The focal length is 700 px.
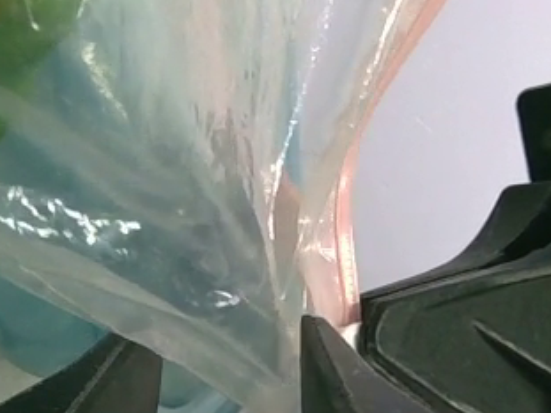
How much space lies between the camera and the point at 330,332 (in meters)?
0.130

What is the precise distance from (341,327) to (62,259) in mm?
62

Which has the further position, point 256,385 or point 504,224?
point 504,224

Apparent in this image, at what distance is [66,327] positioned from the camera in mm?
300

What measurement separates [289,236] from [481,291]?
0.193ft

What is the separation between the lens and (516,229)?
0.730 feet

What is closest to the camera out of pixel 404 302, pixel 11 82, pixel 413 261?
pixel 11 82

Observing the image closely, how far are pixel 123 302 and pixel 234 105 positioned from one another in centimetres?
4.5

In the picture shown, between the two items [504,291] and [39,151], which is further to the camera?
[504,291]

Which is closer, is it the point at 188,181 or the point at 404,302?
the point at 188,181

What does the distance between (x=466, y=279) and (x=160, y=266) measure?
8.0 cm

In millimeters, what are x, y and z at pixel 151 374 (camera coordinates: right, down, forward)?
(-24, 33, 132)

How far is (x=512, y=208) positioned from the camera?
237 millimetres

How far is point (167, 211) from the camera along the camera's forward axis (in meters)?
0.135

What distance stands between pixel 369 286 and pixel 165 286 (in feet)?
1.864

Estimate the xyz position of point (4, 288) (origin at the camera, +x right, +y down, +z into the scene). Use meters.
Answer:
(-0.104, 0.031, 0.260)

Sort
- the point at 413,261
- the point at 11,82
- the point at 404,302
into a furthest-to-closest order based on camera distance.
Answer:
the point at 413,261 > the point at 404,302 > the point at 11,82

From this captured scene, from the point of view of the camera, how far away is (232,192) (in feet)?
0.456

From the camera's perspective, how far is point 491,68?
0.667m

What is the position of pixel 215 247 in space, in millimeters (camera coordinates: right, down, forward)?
(-12, 8, 137)

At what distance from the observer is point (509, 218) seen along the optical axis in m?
0.232

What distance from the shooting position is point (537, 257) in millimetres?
195
